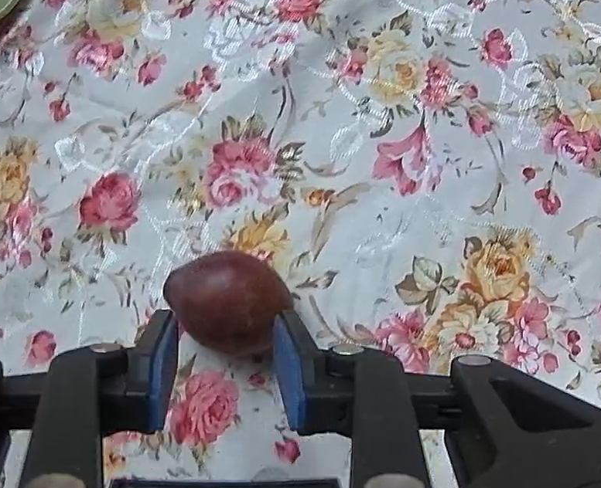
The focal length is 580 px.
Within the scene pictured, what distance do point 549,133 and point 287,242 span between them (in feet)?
0.37

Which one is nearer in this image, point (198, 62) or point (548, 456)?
point (548, 456)

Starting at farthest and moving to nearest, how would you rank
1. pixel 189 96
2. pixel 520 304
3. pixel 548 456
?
pixel 189 96
pixel 520 304
pixel 548 456

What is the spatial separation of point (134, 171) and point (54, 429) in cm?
15.9

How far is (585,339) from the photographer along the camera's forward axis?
195 millimetres

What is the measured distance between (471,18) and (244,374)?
16.8 centimetres

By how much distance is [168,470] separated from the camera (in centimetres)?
19.5

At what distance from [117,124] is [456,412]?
7.13 inches

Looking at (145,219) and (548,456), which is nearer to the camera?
(548,456)

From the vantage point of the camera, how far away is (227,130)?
0.707ft

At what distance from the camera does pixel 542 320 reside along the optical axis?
0.20m

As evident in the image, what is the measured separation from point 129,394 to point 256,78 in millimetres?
154

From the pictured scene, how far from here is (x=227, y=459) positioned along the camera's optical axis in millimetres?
195

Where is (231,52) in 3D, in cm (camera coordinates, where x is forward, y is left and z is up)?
(22.5, 2.7, 7.8)

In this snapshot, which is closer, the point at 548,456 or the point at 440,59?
the point at 548,456

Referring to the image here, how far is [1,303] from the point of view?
20.8 centimetres

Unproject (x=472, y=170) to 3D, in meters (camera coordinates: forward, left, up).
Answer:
(0.210, -0.065, 0.027)

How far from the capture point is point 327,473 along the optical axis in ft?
0.63

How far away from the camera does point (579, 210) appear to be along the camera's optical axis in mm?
205

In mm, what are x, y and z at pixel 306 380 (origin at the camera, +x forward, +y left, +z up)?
(101, -1, -24)

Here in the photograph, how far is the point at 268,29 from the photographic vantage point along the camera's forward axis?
0.22 m

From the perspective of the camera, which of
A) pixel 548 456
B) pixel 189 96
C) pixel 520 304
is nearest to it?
pixel 548 456

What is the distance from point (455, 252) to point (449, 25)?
0.307 ft
